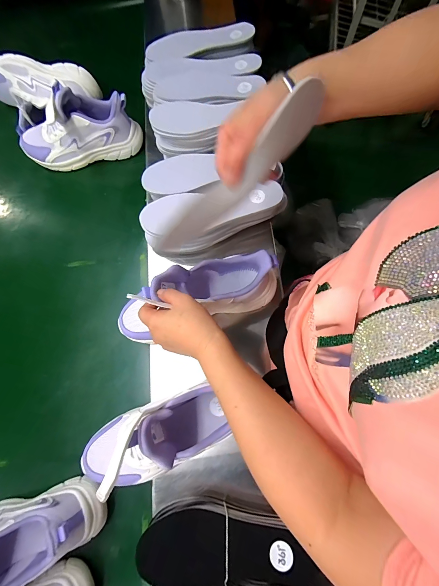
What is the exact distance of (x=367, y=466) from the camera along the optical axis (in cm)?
16.4

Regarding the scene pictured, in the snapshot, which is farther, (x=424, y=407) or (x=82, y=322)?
(x=82, y=322)

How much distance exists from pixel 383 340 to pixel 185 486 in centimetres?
37.7

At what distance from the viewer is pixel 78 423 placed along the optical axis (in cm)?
45.2

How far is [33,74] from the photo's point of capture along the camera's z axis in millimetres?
577

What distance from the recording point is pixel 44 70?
1.895 ft

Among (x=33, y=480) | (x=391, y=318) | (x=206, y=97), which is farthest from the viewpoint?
(x=206, y=97)

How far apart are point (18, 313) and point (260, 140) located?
549 millimetres

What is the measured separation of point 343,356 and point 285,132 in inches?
8.57

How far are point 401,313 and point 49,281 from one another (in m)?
0.586

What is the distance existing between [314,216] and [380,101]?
1019 millimetres

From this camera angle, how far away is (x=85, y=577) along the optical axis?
0.377 metres

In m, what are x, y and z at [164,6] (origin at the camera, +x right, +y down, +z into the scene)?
(-0.160, -0.839, 0.782)

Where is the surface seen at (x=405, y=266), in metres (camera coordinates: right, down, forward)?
(0.123, -0.017, 0.176)

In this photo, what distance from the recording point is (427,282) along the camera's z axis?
162mm

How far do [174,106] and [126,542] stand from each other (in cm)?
73.4

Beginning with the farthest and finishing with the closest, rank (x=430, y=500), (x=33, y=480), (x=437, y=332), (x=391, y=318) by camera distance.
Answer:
(x=33, y=480) > (x=391, y=318) > (x=437, y=332) > (x=430, y=500)

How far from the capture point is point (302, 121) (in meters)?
0.262

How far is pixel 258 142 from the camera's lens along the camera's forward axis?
24.6 centimetres

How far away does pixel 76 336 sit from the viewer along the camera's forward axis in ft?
1.642

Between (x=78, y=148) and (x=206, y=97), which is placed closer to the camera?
(x=206, y=97)

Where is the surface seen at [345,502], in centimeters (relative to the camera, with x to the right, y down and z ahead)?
(9.4, 15.7, 20.0)
